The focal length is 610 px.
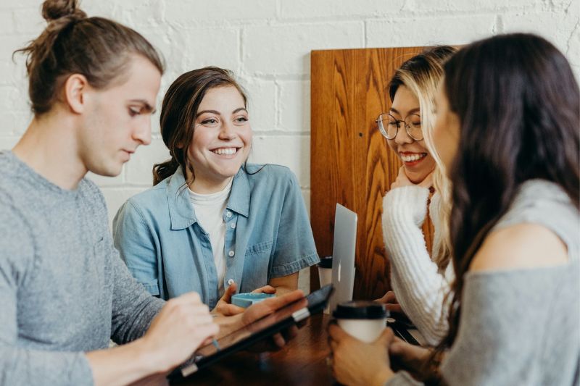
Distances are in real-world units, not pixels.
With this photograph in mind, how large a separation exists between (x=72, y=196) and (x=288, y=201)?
77 cm

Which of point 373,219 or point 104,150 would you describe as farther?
point 373,219

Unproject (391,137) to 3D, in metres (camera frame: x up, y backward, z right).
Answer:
(0.14, -1.50, 0.25)

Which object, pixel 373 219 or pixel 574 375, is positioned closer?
pixel 574 375

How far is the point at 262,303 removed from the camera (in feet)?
3.65

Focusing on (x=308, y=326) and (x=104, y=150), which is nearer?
(x=104, y=150)

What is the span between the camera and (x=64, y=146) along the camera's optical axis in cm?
95

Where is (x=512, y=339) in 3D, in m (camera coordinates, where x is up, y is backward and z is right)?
(-0.15, -0.64, 0.23)

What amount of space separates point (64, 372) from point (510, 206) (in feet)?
1.99

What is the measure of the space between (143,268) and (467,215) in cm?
95

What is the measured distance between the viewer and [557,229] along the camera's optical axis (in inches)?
26.6

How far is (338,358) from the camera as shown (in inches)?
34.6

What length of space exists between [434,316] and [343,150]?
0.72 meters

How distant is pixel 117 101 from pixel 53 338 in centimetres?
39

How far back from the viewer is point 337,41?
1741 mm

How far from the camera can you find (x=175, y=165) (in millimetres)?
1721

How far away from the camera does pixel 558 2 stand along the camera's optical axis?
63.6 inches

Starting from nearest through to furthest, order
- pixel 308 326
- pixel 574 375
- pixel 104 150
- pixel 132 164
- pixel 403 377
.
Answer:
1. pixel 574 375
2. pixel 403 377
3. pixel 104 150
4. pixel 308 326
5. pixel 132 164

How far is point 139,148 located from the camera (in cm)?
187

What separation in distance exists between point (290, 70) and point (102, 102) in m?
0.89

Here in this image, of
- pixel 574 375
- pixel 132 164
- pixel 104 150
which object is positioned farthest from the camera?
pixel 132 164

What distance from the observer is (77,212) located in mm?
1021

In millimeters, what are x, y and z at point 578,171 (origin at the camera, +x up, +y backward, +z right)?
(28, -772, 367)
